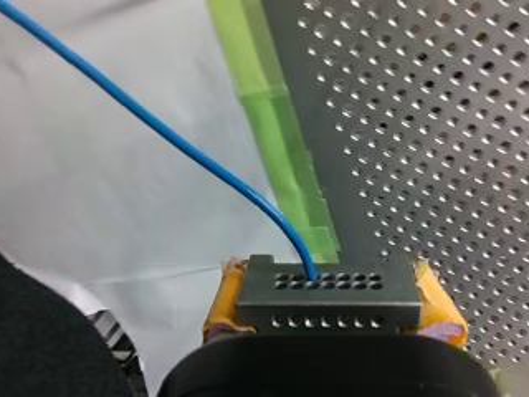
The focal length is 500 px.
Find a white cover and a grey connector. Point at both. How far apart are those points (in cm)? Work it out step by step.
White cover: at (90, 191), depth ≈ 48.7 cm
Grey connector: at (329, 308), depth ≈ 10.9 cm
Offset in the image plane ≈ 22.9 cm
Depth offset = 48.7 - 10.9 = 37.8 cm
Total distance = √(offset in the image plane² + depth offset²) = √(22.9² + 37.8²) = 44.2 cm
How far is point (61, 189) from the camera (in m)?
0.49
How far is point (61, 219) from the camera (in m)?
0.52
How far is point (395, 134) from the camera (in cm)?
37.9
